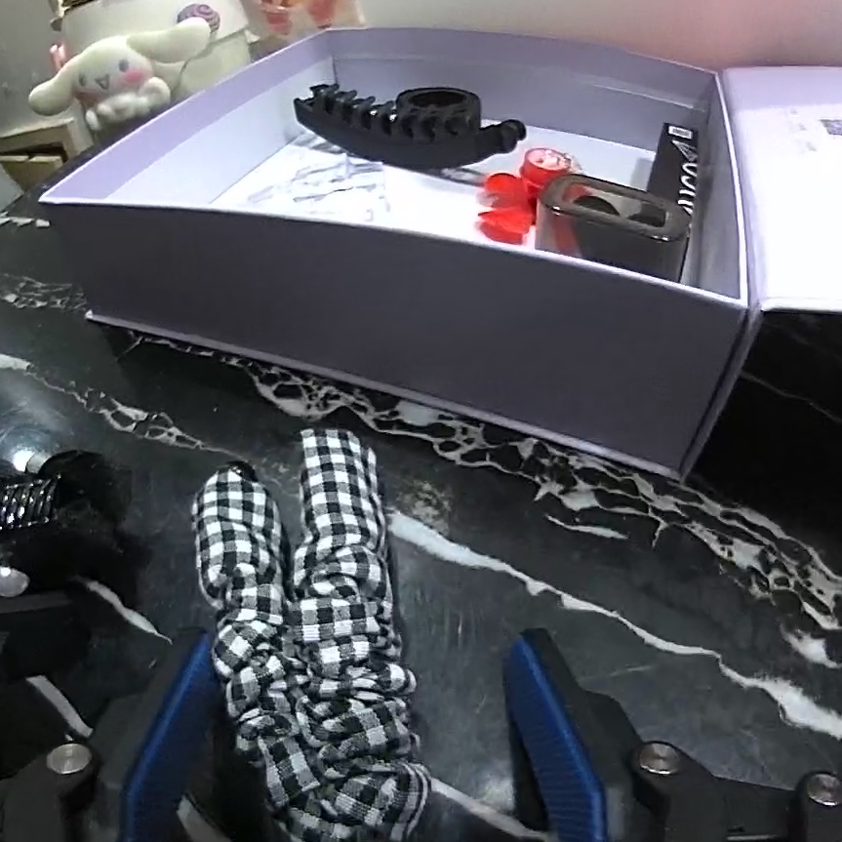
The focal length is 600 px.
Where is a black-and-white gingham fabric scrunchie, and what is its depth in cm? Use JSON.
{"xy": [346, 784], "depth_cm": 9.5}
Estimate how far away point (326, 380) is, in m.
0.182
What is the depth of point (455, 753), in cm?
11.5
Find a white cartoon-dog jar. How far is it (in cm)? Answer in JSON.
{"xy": [151, 18], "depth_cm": 19.8}
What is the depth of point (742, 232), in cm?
11.7
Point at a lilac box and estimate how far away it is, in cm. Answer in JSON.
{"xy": [221, 229], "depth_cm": 14.9}
